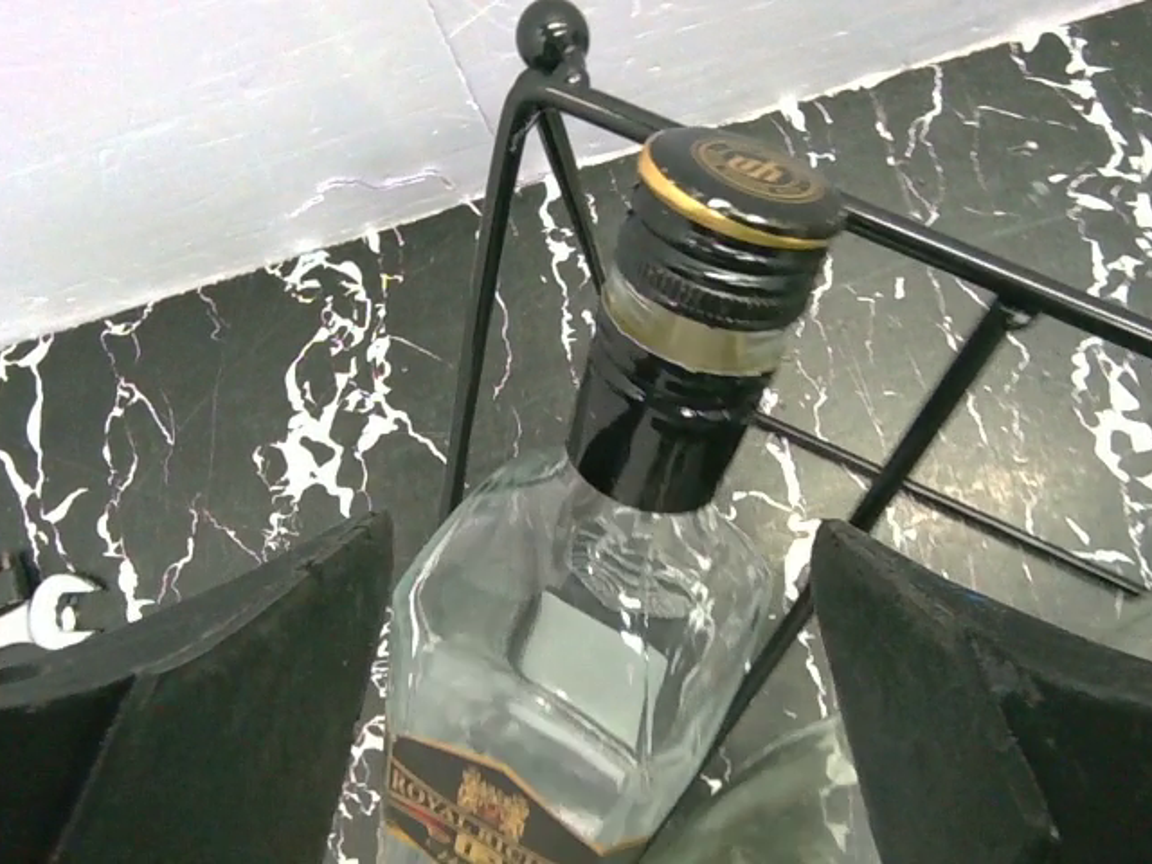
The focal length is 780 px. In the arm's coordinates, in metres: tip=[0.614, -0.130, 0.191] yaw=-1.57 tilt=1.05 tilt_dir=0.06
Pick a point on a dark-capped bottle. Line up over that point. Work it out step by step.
Dark-capped bottle: at (589, 589)
Where the gripper would land: (598, 532)
Gap right in the picture ≈ -0.001 m
Gap up in the picture ≈ -0.011 m
Picture right, in the arm's axes = (cos(yaw), sin(yaw)) = (cos(-1.57), sin(-1.57)) = (0.001, -1.000)
Picture up, in the arm's axes = (-sin(yaw), cos(yaw)) = (1.000, 0.001)
Move = gap right × picture right + gap up × picture up = -0.001 × (0.001, -1.000) + (-0.011) × (1.000, 0.001) = (-0.011, 0.001) m
Target = tip + move = (0.614, -0.130) + (-0.011, 0.001) = (0.603, -0.129) m
Length of the move = √((-0.011)² + 0.001²) = 0.011 m
Lined up before moving (within 0.02 m)? 0.011 < 0.02, so yes
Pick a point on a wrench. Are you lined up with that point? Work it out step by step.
Wrench: at (38, 625)
Where the gripper would land: (598, 532)
Gap right in the picture ≈ -0.264 m
Gap up in the picture ≈ -0.031 m
Picture right, in the arm's axes = (cos(yaw), sin(yaw)) = (cos(-1.57), sin(-1.57)) = (0.001, -1.000)
Picture up, in the arm's axes = (-sin(yaw), cos(yaw)) = (1.000, 0.001)
Move = gap right × picture right + gap up × picture up = -0.264 × (0.001, -1.000) + (-0.031) × (1.000, 0.001) = (-0.031, 0.264) m
Target = tip + move = (0.614, -0.130) + (-0.031, 0.264) = (0.583, 0.134) m
Length of the move = √((-0.031)² + 0.264²) = 0.266 m
Lined up (within 0.02 m)? 0.266 ≥ 0.02, so no
